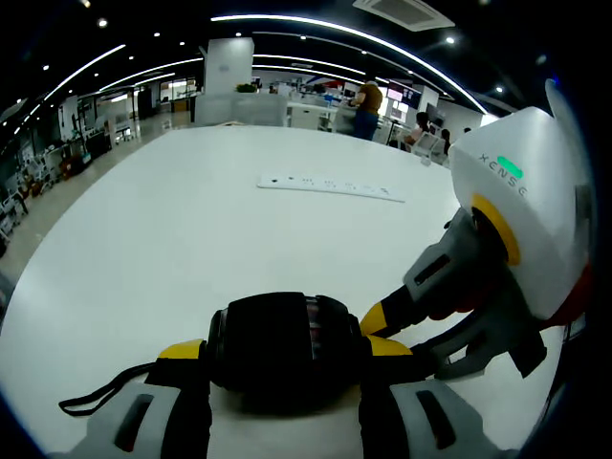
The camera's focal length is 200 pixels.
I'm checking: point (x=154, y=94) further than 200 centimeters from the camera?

Yes.

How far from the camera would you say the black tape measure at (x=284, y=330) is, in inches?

About 3.0 inches.

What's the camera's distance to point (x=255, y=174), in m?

I'd say 0.375 meters.

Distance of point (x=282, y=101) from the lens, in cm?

Around 83.3 centimeters.

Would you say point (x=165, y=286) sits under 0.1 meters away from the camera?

No.

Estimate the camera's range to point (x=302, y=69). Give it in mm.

Somewhere near 4459 millimeters.

